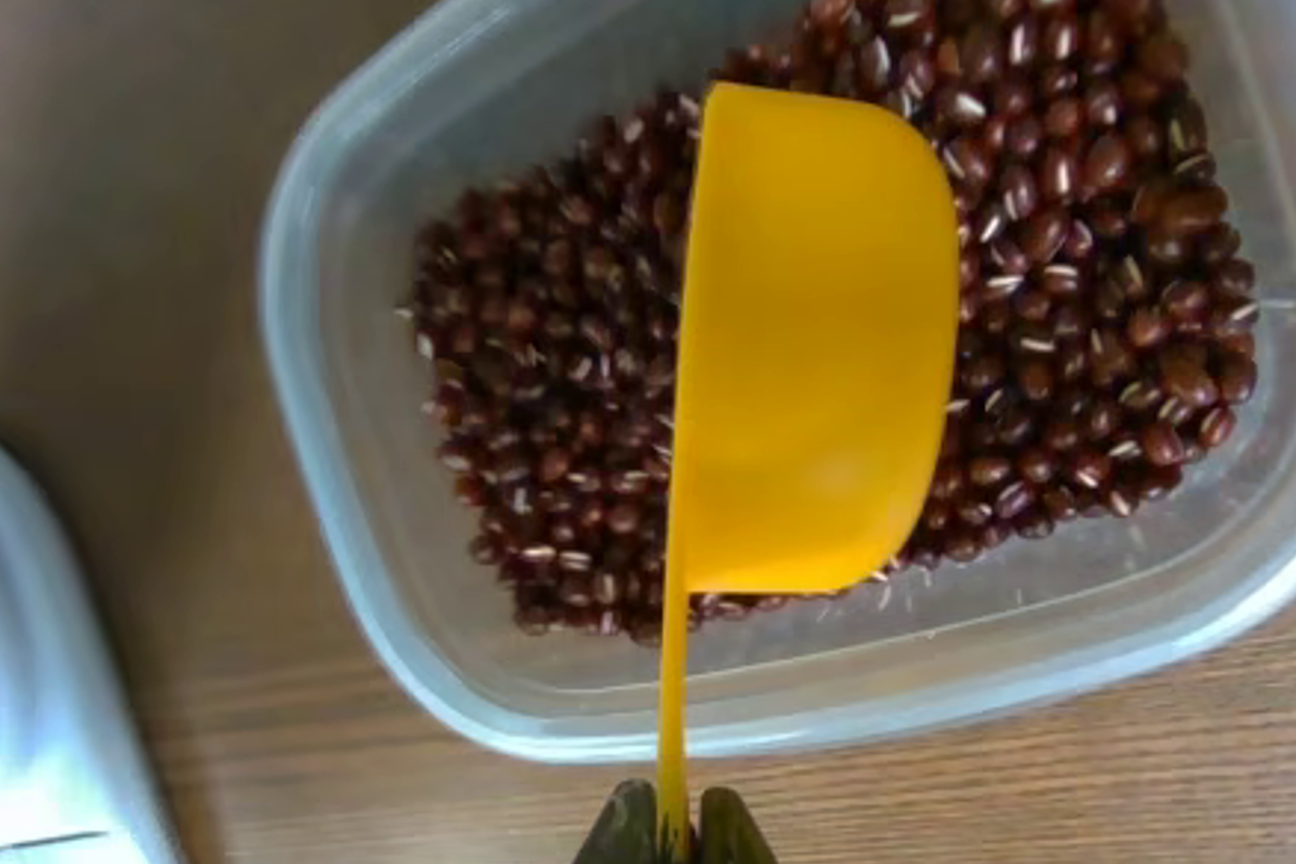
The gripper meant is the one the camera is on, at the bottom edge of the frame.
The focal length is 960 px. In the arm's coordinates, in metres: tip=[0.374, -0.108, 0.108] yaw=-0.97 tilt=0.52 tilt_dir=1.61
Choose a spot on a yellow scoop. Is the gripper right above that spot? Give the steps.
Yellow scoop: at (821, 250)
Spot straight below the gripper: (827, 685)
Offset right in the image: about 0.004 m
Offset up in the image: about 0.058 m
Image right, in the arm's axes = (cos(yaw), sin(yaw)) = (cos(-0.97), sin(-0.97)) = (0.565, -0.825)
Image up, in the arm's axes = (-sin(yaw), cos(yaw)) = (0.825, 0.565)
Move = offset right * image right + offset up * image up = 0.004 * (0.565, -0.825) + 0.058 * (0.825, 0.565) = (0.050, 0.029) m
Goal = tip + move = (0.374, -0.108) + (0.050, 0.029) = (0.424, -0.079) m
Distance to move = sqrt(0.050^2 + 0.029^2) = 0.058 m
Lined up (within 0.02 m)? 0.058 >= 0.02, so no
